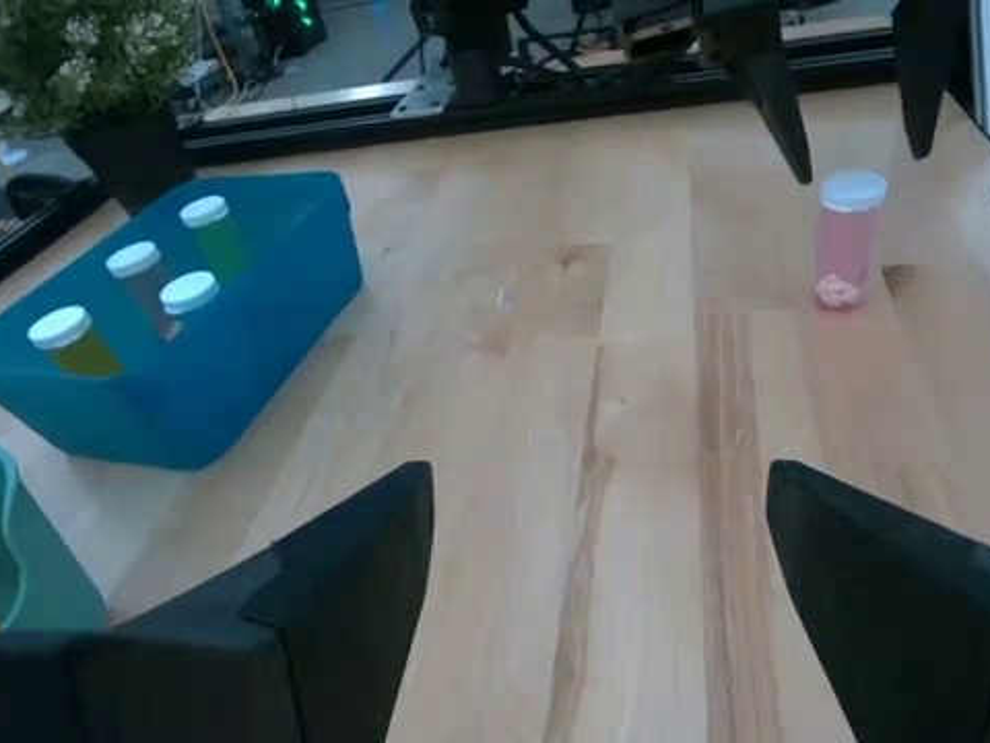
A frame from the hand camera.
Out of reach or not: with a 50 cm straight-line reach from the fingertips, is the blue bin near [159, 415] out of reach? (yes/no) No
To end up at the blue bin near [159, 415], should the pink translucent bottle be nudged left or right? left
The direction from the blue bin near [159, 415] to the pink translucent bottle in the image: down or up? up
